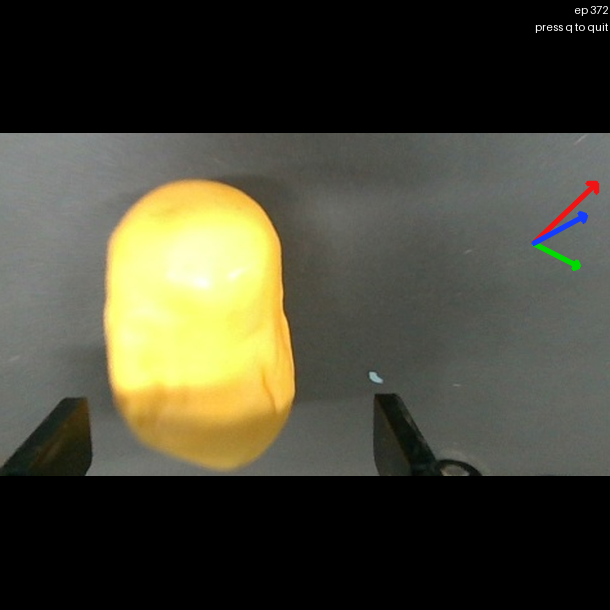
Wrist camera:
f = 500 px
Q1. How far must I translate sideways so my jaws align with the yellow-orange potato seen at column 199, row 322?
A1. left by 0.3 inches

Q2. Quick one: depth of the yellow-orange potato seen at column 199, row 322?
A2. 5.3 inches

